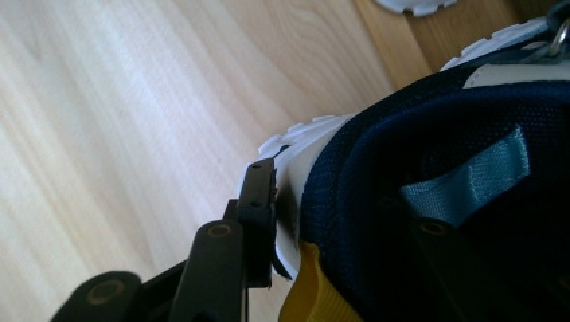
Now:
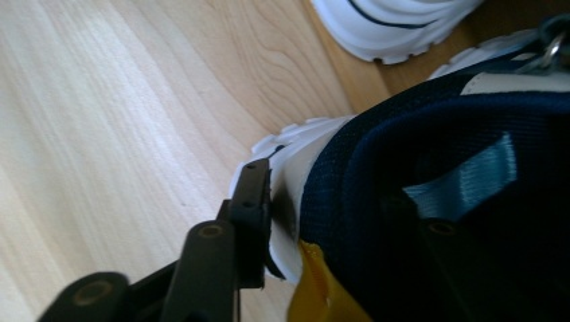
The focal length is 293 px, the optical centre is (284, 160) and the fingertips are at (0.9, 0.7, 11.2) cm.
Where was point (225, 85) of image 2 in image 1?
[257, 44]
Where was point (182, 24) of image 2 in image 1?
out of view
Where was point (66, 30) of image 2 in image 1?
out of view
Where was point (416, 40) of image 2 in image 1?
out of view
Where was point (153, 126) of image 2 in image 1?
[191, 87]
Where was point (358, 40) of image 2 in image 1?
out of view
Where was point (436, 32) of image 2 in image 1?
out of view
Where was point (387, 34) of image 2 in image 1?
out of view
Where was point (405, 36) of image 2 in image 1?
out of view
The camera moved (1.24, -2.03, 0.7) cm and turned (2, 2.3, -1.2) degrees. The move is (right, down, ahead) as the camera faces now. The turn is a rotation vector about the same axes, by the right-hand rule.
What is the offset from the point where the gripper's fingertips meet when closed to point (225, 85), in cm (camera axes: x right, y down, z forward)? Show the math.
In image 1: (257, 44)
Lens distortion: small
Without the rotation = (257, 44) rotated by (-2, -2.3, 1.2) degrees = (248, 55)
Disparity in y = 55 - 85 = -30 px
Pixels from centre = 55 - 160 = -105 px
Depth = (focal length * move down - pixels from centre * move ahead) / disparity = (293 * (-2.03) - (-105) * 0.7) / (-30) = (-594.79 - (-73.5)) / (-30) = -521.29 / (-30) = 17.4 cm
Right of the camera = (x - centre x) * depth / focal length = (225 - 284) * 17.4 / 293 = -3.5 cm
Down from the camera = (y - centre y) * depth / focal length = (85 - 160) * 17.4 / 293 = -4.5 cm
From the fingertips = (right, down, depth) - fingertips = (-3.5, -4.5, 17.4) - (0.9, 0.7, 11.2) = (-4.4, -5.2, 6.2) cm
Is that point where the fingertips would close? no
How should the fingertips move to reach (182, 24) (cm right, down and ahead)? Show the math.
In image 1: out of view, so can't triangulate
Estimated depth: about 16.5 cm
Right of the camera = (x - centre x) * depth / focal length = (182 - 284) * 16.5 / 293 = -5.7 cm
Down from the camera = (y - centre y) * depth / focal length = (24 - 160) * 16.5 / 293 = -7.7 cm
From the fingertips = (right, down, depth) - fingertips = (-5.7, -7.7, 16.5) - (0.9, 0.7, 11.2) = (-6.6, -8.4, 5.3) cm
Is that point where the fingertips would close? no
